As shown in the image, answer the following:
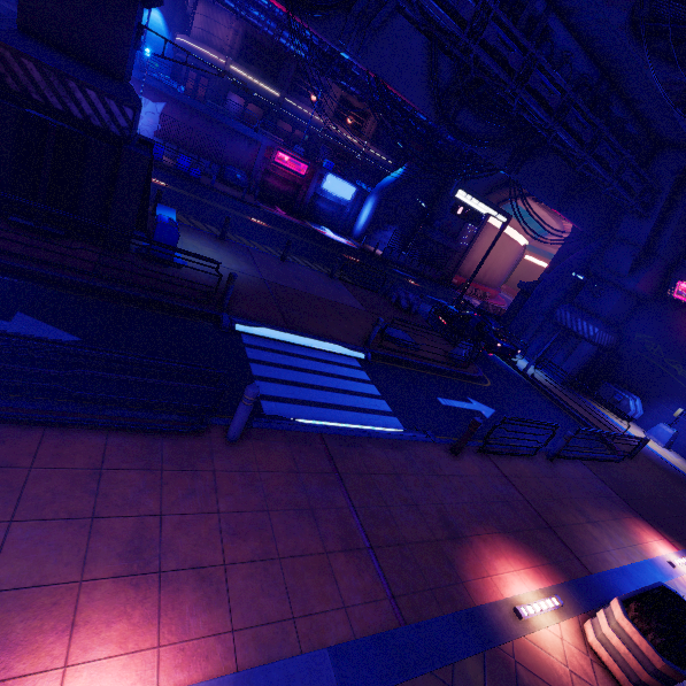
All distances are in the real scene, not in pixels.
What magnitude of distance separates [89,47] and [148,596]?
11844 mm

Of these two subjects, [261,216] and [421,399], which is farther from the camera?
[261,216]

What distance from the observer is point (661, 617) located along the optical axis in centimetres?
559

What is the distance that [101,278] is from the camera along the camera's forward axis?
8717 millimetres

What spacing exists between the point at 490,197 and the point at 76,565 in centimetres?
4116

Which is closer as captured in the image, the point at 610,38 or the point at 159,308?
the point at 159,308

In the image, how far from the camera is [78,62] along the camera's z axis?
903 cm

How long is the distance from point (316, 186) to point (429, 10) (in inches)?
1015

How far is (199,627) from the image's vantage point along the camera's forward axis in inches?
144

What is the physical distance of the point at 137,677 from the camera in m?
3.16

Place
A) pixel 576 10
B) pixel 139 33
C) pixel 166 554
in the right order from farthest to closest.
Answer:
pixel 576 10, pixel 139 33, pixel 166 554

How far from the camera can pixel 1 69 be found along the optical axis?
8.38m

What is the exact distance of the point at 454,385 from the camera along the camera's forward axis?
45.3 ft

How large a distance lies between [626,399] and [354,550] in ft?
71.8

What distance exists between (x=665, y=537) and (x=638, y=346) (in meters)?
15.6

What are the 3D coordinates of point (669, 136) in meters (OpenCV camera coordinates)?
(15.37, -9.73, 17.38)

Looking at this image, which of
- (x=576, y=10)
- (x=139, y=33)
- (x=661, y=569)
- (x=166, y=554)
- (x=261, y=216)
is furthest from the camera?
(x=261, y=216)

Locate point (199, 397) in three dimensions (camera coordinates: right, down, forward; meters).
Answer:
(-2.71, 1.03, 6.95)

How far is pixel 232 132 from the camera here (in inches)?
1220

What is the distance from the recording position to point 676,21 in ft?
34.2

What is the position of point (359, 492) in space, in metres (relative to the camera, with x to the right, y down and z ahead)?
(0.28, 2.60, 6.34)

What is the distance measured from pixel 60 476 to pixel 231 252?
12.1m

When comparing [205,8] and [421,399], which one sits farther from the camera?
[205,8]
